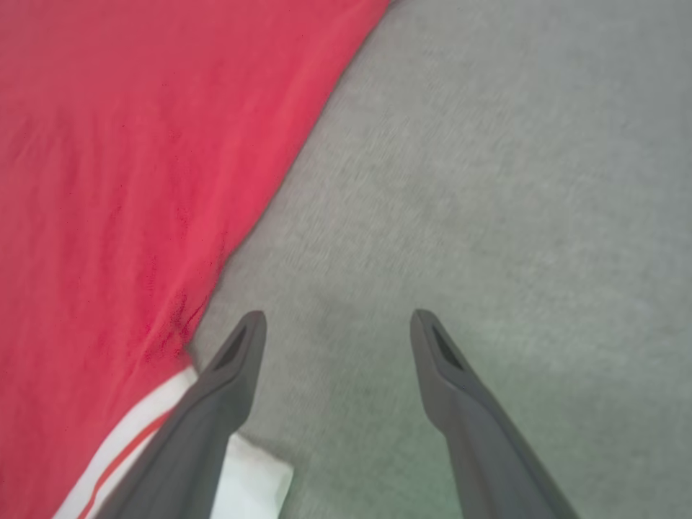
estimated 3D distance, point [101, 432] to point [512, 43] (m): 0.31
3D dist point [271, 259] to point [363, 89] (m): 0.12
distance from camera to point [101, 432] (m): 0.15
